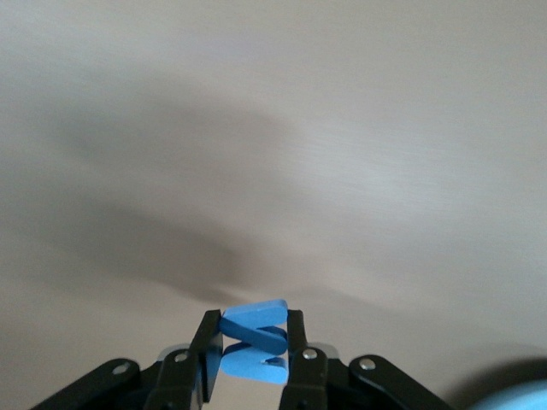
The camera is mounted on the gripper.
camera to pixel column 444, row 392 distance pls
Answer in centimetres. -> around 23.6 centimetres
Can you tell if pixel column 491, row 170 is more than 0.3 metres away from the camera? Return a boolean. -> false
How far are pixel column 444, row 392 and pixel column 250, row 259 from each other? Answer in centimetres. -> around 17.2 centimetres
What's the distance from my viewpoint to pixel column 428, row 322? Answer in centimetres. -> around 22.7 centimetres
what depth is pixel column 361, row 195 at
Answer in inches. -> around 8.2 inches
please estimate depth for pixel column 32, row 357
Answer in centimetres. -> around 21.8 centimetres
